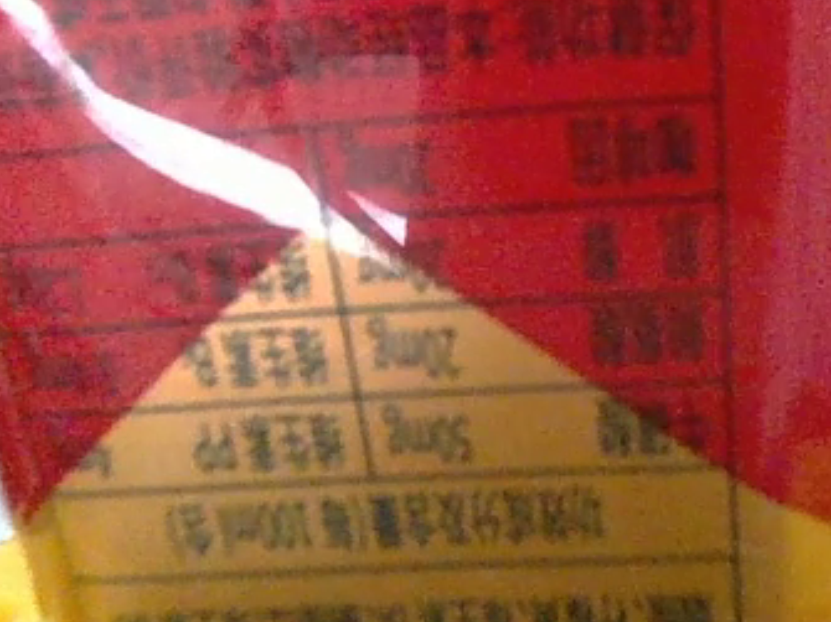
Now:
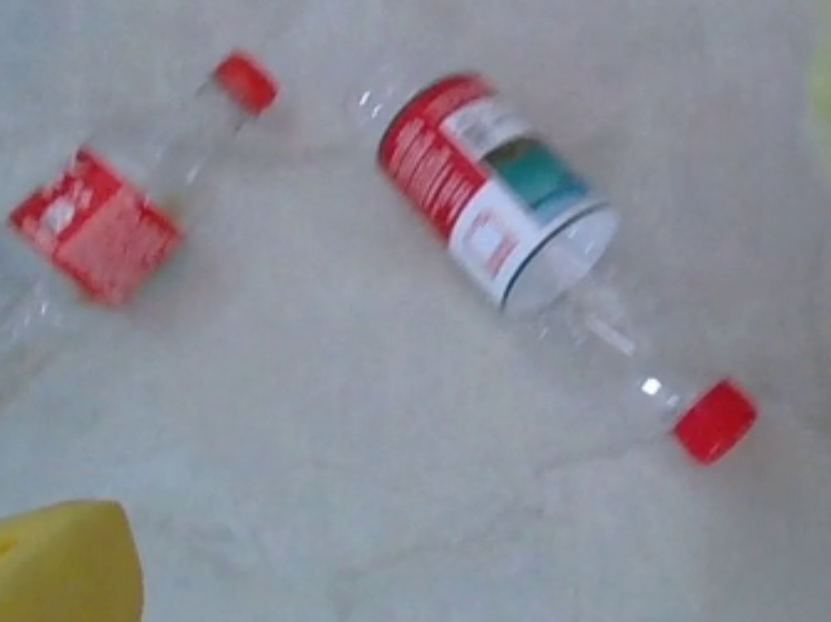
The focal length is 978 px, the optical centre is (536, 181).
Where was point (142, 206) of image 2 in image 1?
hidden
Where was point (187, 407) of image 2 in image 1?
hidden
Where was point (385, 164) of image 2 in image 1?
hidden
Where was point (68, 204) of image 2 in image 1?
hidden
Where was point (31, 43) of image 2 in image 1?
out of view
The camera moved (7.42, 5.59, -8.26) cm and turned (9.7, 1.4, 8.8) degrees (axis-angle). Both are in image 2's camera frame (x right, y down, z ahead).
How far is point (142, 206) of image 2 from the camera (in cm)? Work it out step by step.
In image 1: hidden, so can't triangulate
Depth ≈ 42.0 cm
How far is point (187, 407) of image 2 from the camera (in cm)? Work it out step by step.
In image 1: hidden, so can't triangulate
Depth ≈ 43.3 cm
